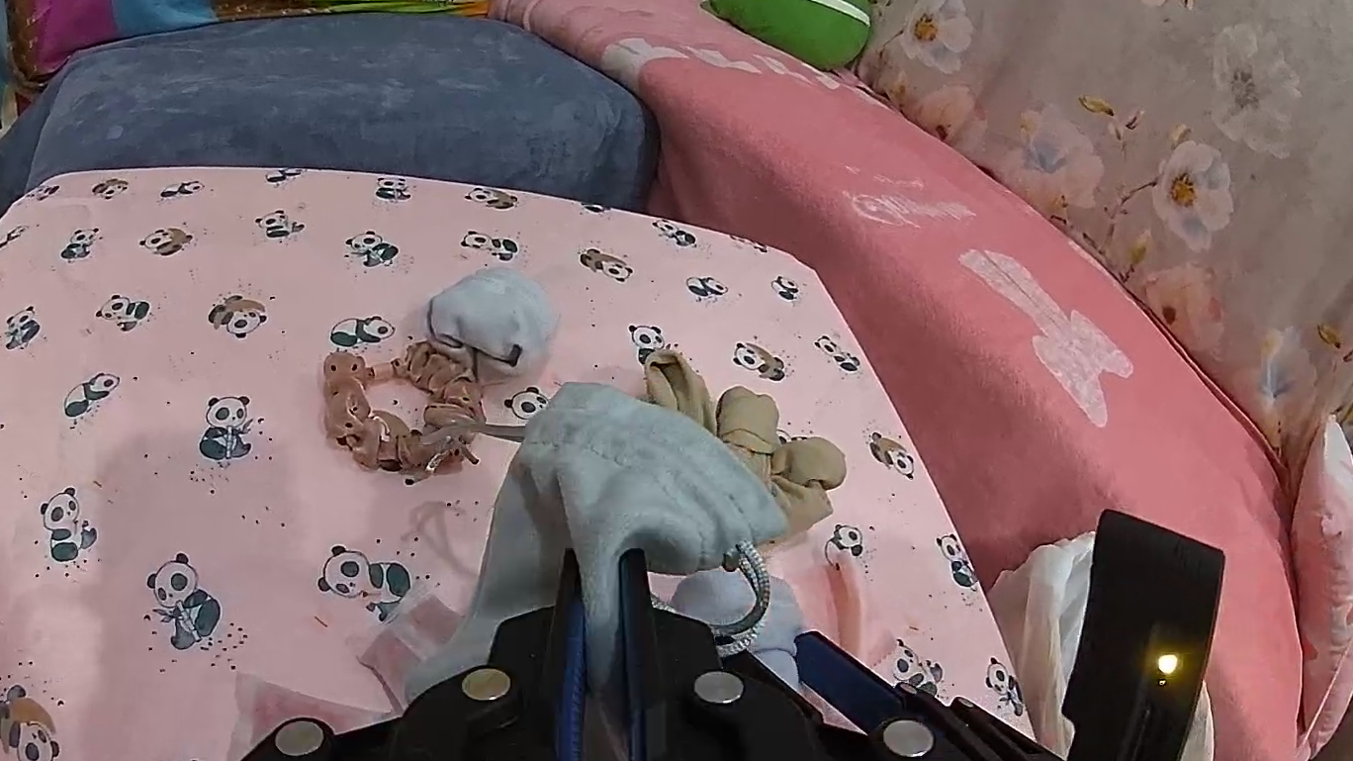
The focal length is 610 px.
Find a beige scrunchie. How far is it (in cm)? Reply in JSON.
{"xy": [802, 472], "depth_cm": 25.5}
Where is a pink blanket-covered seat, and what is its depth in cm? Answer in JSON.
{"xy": [1049, 405], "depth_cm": 39.8}
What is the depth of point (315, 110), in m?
0.457
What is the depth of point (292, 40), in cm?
58.2
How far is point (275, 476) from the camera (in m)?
0.220
